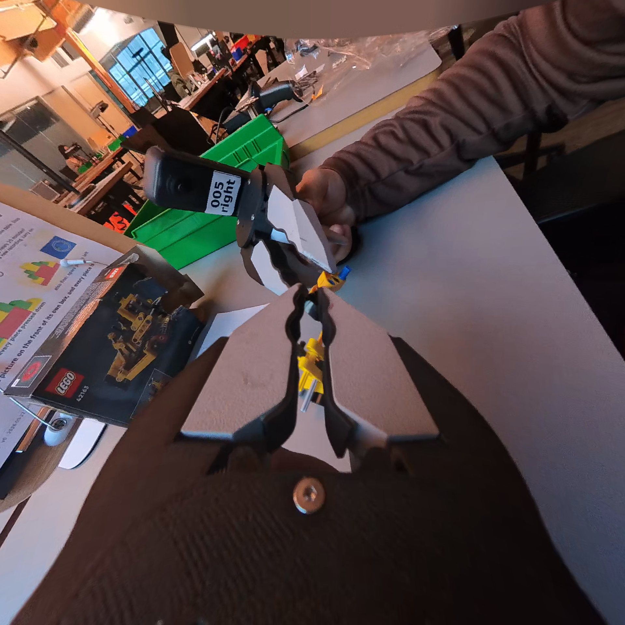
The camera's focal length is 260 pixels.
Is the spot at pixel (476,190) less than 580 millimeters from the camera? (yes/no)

yes

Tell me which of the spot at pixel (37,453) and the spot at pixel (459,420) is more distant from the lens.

the spot at pixel (37,453)

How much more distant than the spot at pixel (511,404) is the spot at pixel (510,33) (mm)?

80 millimeters

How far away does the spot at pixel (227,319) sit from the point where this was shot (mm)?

345 millimeters

